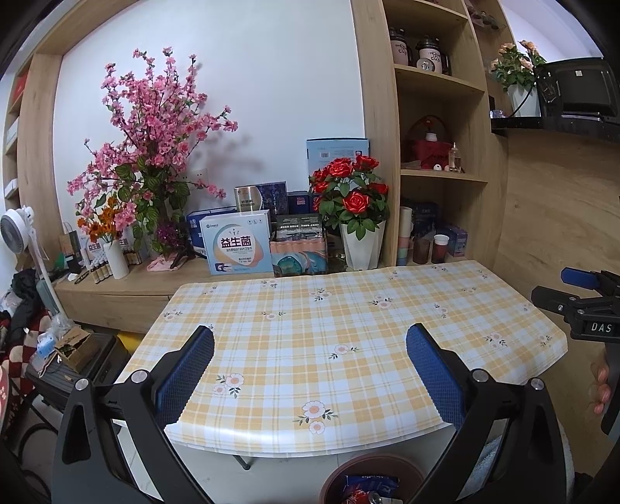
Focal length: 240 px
Q1. Is it the red rose pot at (357, 216) or the plaid table at (348, 329) that's farther from the camera?
A1. The red rose pot.

Q2. Pick the nearer of pixel (120, 346) and pixel (325, 359).
A2. Pixel (325, 359).

Q3. Is it pixel (418, 423) or pixel (405, 75) that's closer to the camera?
A3. Pixel (418, 423).

Q4. Estimate how far from the lens the white box at (240, 244) is.
A4. 0.899 metres.

Q5. At what distance from the camera does pixel (457, 372) appear?
A5. 0.069 metres.

Q6. What depth does the camera see pixel (276, 265) at?
A6. 0.861 metres.

Q7. Depth of pixel (255, 251) from the viewer?
A7. 0.913 metres.

